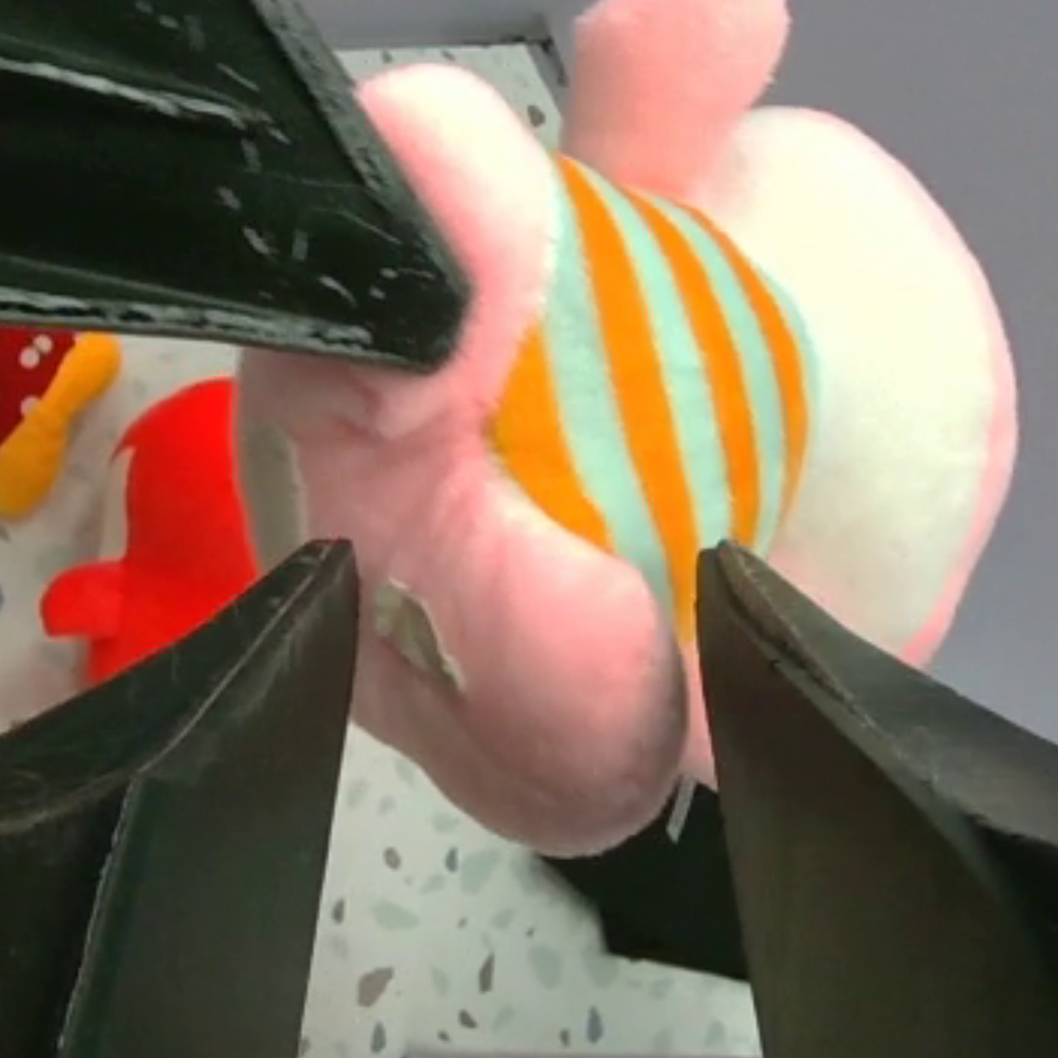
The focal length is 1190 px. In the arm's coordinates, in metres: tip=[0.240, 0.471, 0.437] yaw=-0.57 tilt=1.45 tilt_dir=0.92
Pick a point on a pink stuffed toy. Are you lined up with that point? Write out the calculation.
Pink stuffed toy: at (733, 333)
Going straight down, the gripper lands at: (522, 561)
Gap right in the picture ≈ 0.025 m
Gap up in the picture ≈ 0.035 m
Picture right, in the arm's axes = (cos(yaw), sin(yaw)) = (cos(-0.57), sin(-0.57)) = (0.842, -0.540)
Picture up, in the arm's axes = (-sin(yaw), cos(yaw)) = (0.540, 0.842)
Move = gap right * picture right + gap up * picture up = 0.025 * (0.842, -0.540) + 0.035 * (0.540, 0.842) = (0.040, 0.016) m
New position = tip + move = (0.240, 0.471) + (0.040, 0.016) = (0.280, 0.487) m
Distance to move = sqrt(0.040^2 + 0.016^2) = 0.043 m
Lined up (within 0.02 m)? 0.043 >= 0.02, so no
